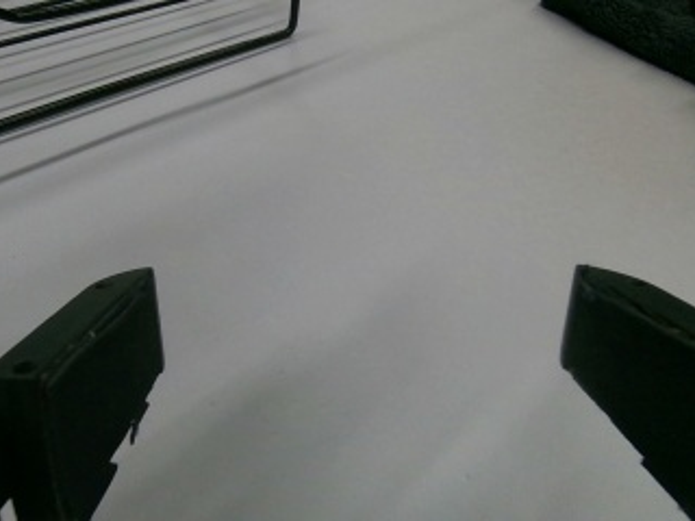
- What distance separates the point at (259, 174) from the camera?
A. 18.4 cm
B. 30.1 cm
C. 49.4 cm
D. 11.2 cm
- A.
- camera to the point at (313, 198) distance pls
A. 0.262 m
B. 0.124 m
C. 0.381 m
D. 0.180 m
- D.
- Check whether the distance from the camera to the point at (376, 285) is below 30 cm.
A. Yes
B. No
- A.
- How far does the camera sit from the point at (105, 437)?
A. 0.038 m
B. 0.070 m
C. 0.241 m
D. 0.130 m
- B.
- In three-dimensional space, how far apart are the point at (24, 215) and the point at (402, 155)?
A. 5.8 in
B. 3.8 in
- A.
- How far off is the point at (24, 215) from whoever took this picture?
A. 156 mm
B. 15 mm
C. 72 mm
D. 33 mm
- A.
